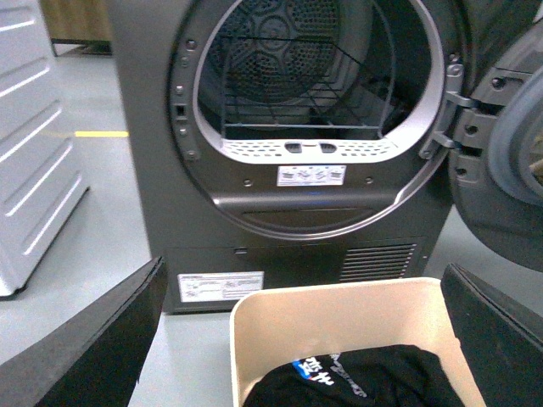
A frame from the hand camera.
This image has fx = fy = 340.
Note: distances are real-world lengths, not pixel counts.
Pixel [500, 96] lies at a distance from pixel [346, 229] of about 0.309 metres.
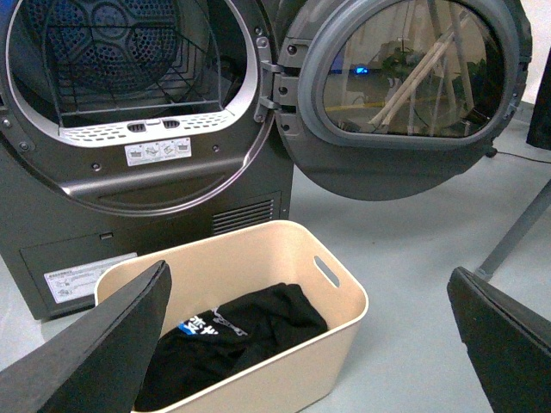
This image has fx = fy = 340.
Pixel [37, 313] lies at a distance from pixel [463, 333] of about 0.771 metres.
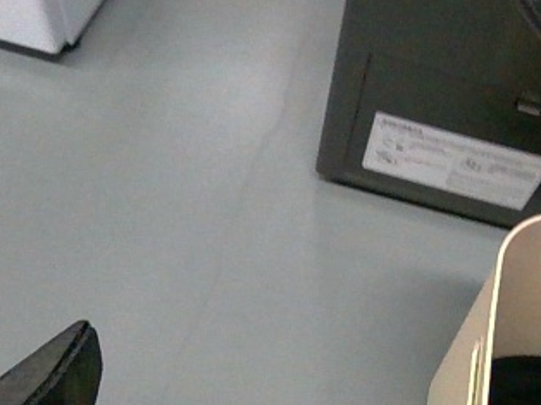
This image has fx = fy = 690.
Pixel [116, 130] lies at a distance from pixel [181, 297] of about 0.222 metres.
